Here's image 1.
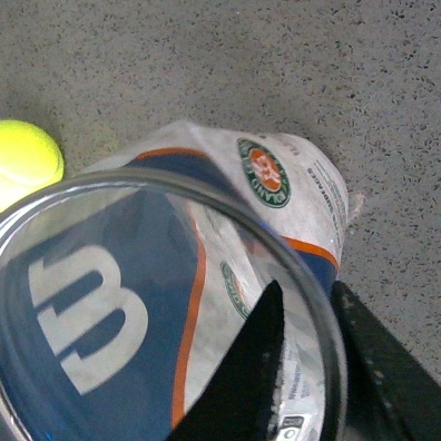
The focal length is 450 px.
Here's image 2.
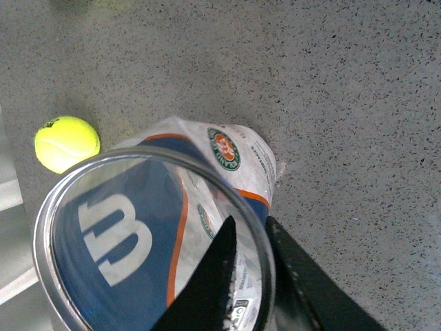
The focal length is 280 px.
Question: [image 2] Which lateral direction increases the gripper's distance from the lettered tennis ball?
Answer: right

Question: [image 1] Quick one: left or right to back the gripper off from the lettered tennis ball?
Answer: right

